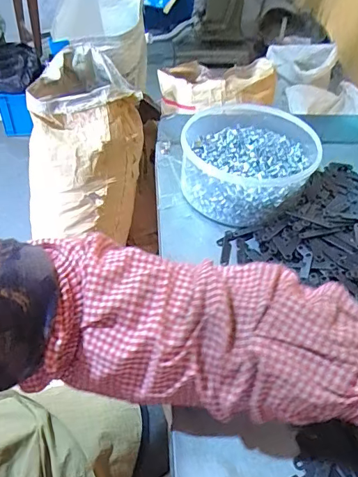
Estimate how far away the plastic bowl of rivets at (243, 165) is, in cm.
49.9
